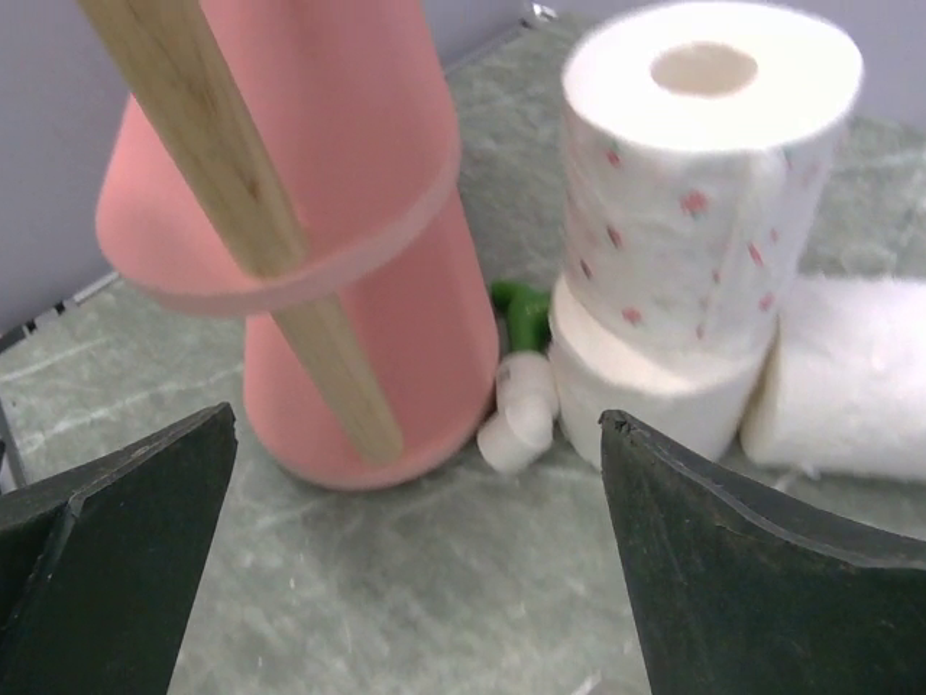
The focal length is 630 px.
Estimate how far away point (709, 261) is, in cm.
25.3
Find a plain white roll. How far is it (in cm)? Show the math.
Location: (896, 397)
Edge pixels: (884, 476), (901, 280)
Apparent span = √((901 − 884)² + (476 − 280)²) = 197 px
Actual span ≈ 9.8 cm
Depth = focal length × actual span ÷ apparent span = 630 × 9.8 ÷ 197 = 31.3 cm
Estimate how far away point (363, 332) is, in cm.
30.1
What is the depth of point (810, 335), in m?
0.297
